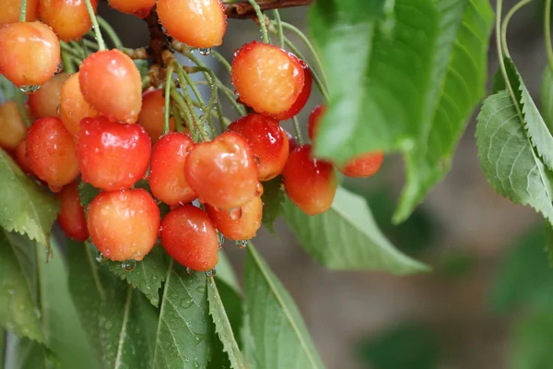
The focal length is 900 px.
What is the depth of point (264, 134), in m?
0.29
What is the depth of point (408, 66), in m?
0.24
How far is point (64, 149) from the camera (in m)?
0.29
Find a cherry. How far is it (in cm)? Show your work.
Pixel: (223, 172)
Edge pixels: (199, 144), (248, 200)
Apparent span = sqrt((248 - 199)**2 + (200 - 144)**2) = 74 px
Physical span ~ 2.2 cm
Depth = focal length * physical span / apparent span = 900 * 2.2 / 74 = 26.8 cm
